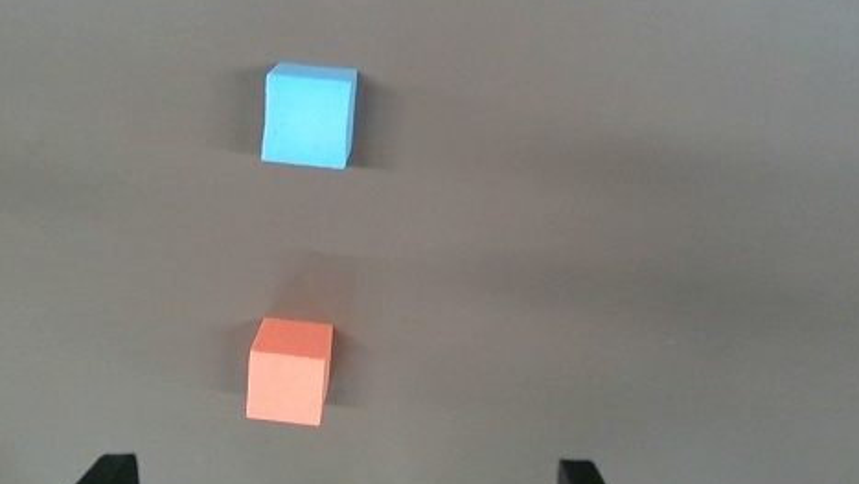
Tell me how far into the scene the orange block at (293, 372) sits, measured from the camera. 56.8cm.
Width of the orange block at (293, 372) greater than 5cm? Yes.
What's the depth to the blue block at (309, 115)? 49.3cm.
